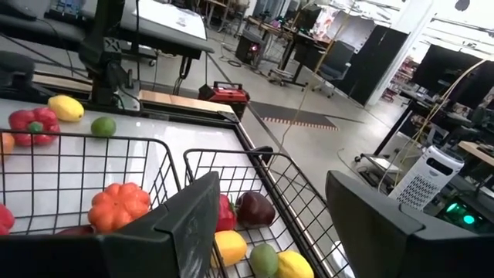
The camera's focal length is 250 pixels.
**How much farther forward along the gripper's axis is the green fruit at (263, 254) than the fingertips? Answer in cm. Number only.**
21

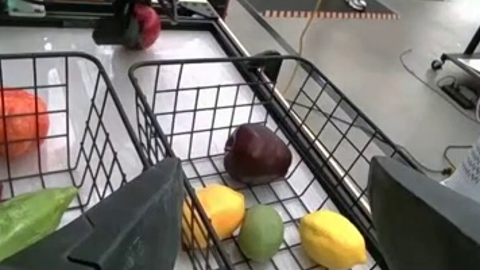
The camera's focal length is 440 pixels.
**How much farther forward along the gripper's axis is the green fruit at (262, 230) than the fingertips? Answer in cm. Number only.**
25

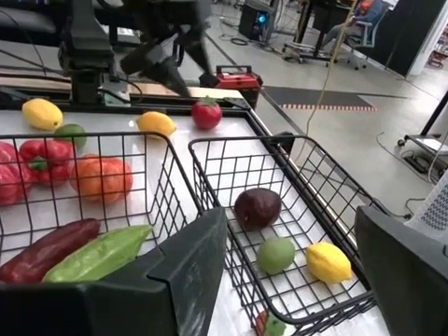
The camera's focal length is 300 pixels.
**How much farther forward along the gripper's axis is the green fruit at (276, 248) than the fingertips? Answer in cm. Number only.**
26

